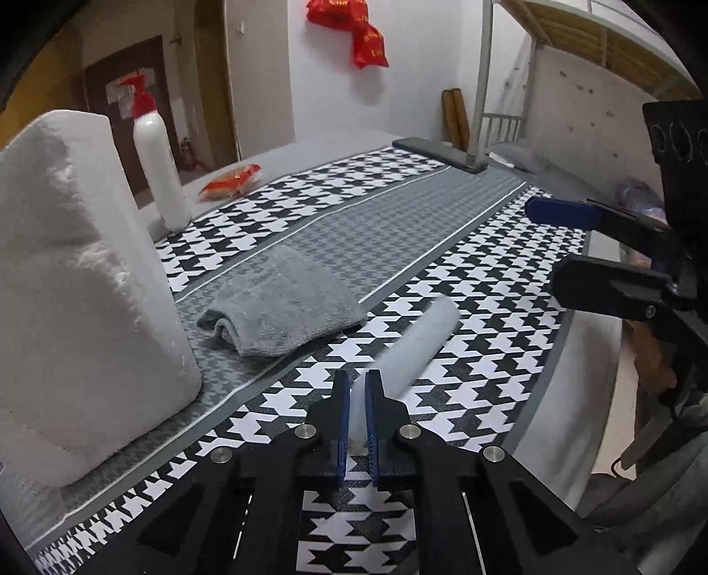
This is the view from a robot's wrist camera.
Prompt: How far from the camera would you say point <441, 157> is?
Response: 37.4 cm

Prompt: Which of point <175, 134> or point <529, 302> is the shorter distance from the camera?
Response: point <529, 302>

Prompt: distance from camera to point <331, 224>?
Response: 24.7 cm

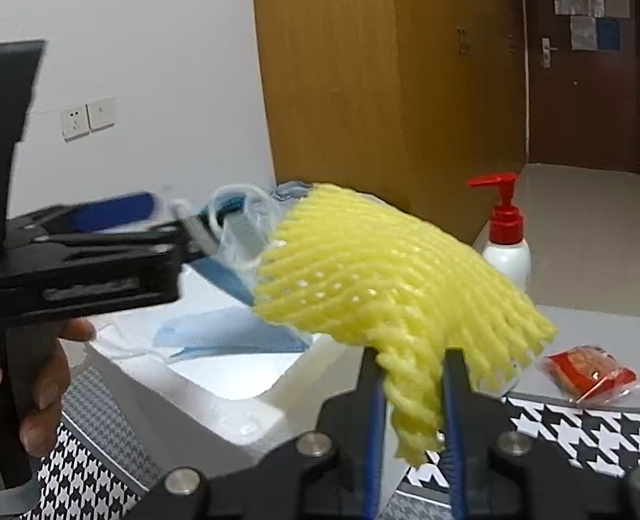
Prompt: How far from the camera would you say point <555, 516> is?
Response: 5.0 cm

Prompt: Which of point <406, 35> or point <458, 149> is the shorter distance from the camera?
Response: point <406, 35>

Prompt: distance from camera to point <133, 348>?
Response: 23.7 cm

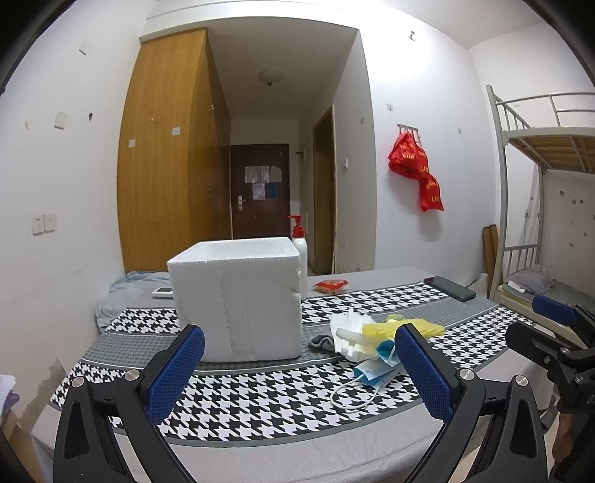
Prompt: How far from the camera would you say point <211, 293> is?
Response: 27.8 cm

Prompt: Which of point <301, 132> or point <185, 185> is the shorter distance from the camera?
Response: point <185, 185>

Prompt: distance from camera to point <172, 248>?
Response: 138.5 cm

